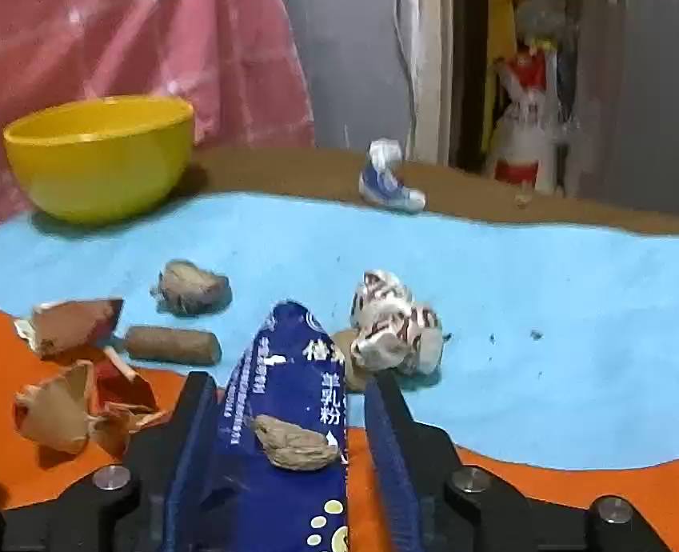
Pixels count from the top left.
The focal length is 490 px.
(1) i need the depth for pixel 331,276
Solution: The depth is 240mm.
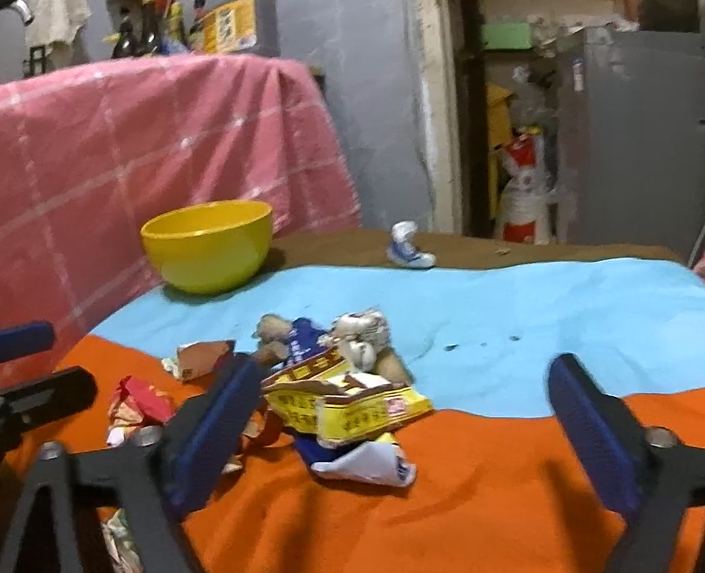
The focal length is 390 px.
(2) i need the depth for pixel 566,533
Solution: The depth is 101mm.
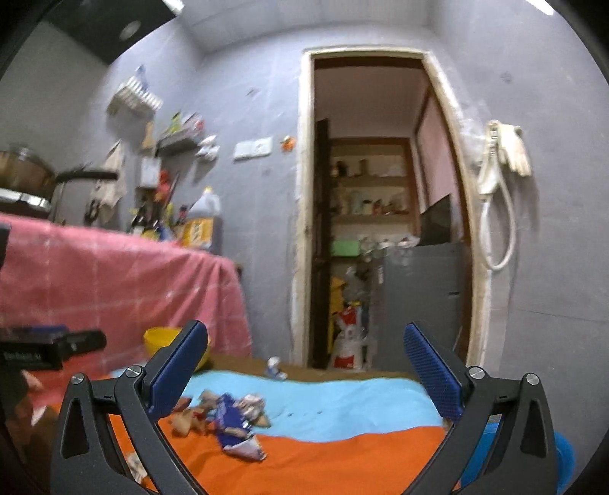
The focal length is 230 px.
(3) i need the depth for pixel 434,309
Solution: The depth is 1044mm.
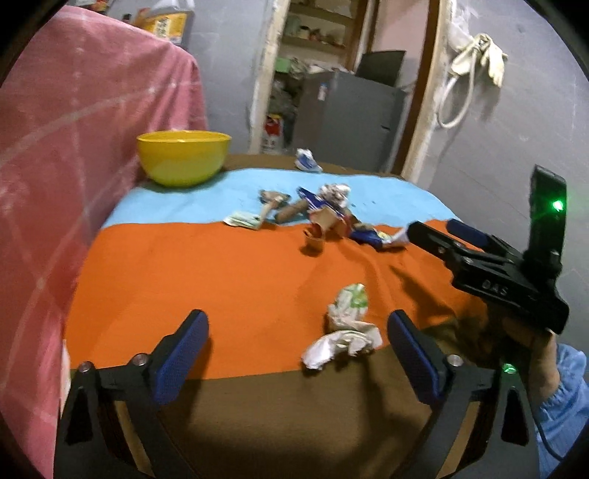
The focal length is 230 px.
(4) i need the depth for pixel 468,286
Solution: The depth is 109mm.
